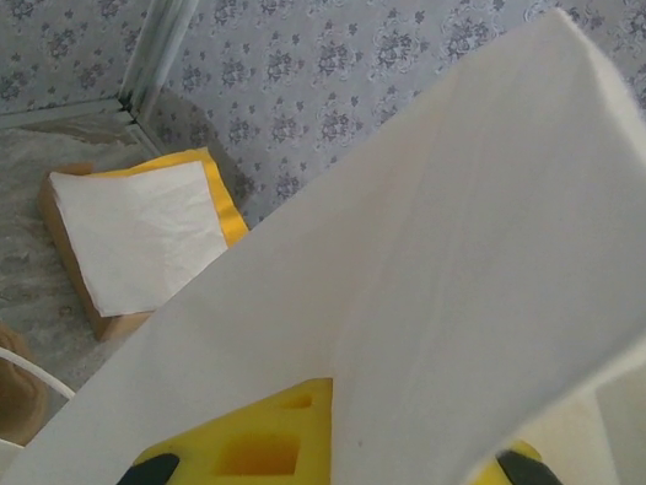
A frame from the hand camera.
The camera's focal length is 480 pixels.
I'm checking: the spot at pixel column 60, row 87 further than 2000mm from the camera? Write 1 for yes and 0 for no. 0
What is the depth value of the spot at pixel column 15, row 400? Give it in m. 0.372
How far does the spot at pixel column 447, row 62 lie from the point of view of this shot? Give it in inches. 20.8
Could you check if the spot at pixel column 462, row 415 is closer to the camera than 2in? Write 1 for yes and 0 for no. 0
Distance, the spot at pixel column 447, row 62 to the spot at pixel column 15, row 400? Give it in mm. 518
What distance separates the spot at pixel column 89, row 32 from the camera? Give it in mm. 649
